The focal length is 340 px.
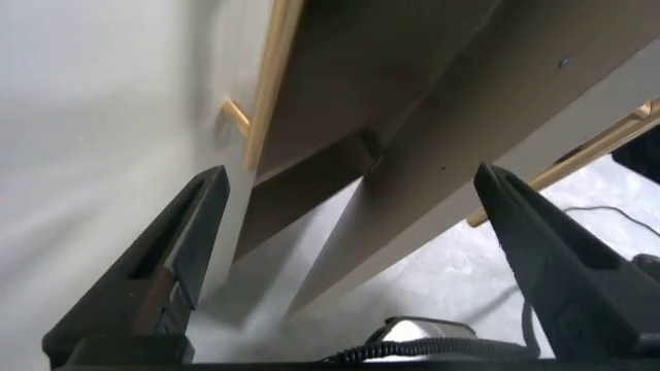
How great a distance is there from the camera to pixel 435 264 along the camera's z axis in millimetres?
914

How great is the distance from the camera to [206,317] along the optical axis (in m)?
0.629

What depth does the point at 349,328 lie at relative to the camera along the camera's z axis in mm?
739

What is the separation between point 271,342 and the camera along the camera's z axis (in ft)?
2.160

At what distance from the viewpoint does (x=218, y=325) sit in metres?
0.632

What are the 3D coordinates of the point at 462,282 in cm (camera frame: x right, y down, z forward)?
(37.1, 26.0, 93.0)

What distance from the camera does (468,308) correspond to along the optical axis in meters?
0.904

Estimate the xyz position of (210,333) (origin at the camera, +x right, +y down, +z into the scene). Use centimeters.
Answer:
(-21.9, 26.8, 62.2)

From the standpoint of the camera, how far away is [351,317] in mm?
750

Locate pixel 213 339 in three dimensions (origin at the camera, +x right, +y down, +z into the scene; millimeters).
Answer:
(-212, 278, 618)

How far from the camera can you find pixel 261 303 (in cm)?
68.3

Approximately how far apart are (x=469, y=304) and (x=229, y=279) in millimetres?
643

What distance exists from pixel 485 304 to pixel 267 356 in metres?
0.624

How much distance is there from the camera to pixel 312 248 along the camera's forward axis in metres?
0.792

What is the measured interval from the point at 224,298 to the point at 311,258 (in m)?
0.214
